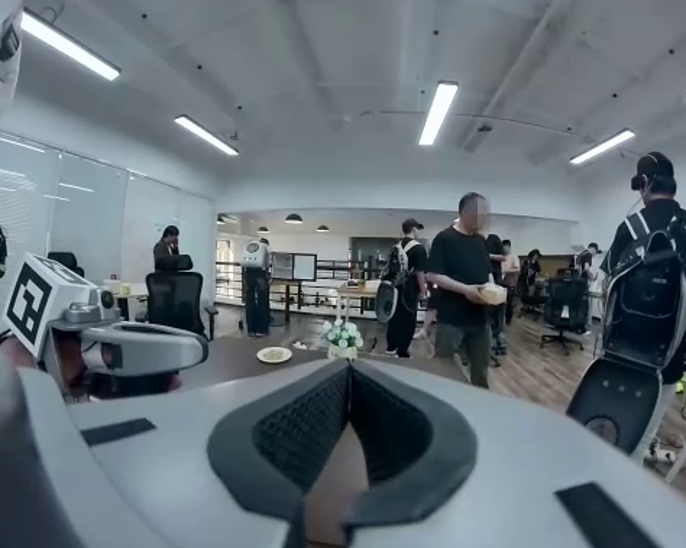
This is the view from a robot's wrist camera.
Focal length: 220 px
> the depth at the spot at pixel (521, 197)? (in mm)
3310 mm.
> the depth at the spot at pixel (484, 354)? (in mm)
1381 mm.
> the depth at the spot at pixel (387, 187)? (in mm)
3786 mm.
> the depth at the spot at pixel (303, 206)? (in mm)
4064 mm.
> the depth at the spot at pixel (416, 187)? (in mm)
3704 mm.
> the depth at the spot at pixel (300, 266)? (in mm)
3531 mm.
